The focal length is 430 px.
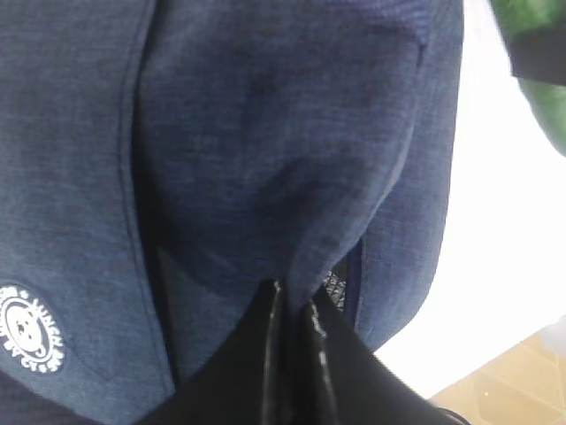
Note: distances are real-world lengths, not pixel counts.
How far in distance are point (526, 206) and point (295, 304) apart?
0.378 meters

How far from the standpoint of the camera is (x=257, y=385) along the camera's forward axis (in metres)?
0.070

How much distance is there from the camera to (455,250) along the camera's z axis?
1.257 ft

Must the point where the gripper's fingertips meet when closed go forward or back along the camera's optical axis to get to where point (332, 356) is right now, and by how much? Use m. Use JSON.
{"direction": "back", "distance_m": 0.041}

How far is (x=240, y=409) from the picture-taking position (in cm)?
6.3

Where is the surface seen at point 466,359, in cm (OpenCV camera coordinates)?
(16.6, 14.5, 39.7)

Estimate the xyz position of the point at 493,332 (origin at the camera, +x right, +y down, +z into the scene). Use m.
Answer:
(0.196, 0.125, 0.409)

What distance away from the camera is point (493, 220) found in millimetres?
397

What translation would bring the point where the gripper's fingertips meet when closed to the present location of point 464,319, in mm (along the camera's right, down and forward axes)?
(161, 77, 273)

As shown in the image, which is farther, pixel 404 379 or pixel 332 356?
pixel 404 379

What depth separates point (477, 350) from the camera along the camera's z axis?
1.318 feet

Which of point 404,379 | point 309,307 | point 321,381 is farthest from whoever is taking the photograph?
point 404,379

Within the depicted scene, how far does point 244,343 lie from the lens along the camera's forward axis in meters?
0.084

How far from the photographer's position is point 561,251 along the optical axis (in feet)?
1.447

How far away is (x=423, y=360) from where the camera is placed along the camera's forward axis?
0.377 metres

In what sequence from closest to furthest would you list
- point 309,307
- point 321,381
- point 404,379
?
point 321,381 → point 309,307 → point 404,379

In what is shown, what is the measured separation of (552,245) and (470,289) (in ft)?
0.367

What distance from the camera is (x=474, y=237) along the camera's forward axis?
0.391m

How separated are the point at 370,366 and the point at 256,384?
0.068 feet

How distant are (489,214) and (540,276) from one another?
0.099 m

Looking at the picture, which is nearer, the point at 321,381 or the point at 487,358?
the point at 321,381

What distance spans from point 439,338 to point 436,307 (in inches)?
1.10

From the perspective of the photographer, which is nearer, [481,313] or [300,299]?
[300,299]

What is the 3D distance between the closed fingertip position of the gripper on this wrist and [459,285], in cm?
31.3

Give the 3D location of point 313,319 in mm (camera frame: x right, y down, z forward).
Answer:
(7, 26, 94)

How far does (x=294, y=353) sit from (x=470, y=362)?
1.178 feet
